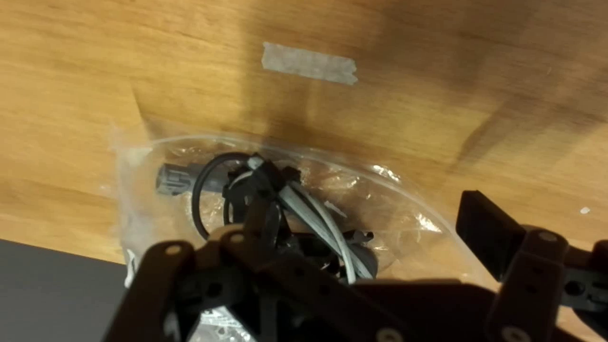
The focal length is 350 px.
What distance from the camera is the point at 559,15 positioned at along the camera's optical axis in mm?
116

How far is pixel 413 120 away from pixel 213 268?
0.108 meters

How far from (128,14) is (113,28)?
0.011 m

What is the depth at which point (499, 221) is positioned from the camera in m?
0.130

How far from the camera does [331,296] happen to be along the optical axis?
0.081 meters

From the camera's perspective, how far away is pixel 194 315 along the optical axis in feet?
0.364

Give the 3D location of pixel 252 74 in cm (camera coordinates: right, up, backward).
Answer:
(-2.3, 4.3, -15.5)

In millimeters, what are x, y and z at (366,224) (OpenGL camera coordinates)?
(40, -34, -227)

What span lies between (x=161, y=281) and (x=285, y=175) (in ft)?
0.289

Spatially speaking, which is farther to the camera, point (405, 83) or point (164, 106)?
point (164, 106)

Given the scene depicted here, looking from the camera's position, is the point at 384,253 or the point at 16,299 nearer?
the point at 384,253

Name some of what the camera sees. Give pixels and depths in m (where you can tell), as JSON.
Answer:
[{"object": "wooden counter", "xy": [71, 95], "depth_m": 0.183}, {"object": "cable", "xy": [308, 215]}, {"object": "pale tape strip", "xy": [308, 62], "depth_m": 0.145}, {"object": "clear plastic bag", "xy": [418, 219]}]

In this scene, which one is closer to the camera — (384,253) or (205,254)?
(205,254)

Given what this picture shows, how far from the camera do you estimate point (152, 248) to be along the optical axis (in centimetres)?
10.6

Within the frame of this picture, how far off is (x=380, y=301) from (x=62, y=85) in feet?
0.612

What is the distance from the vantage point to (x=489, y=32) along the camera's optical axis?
124 mm

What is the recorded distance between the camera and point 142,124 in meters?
0.193

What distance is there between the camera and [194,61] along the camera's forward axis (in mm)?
153
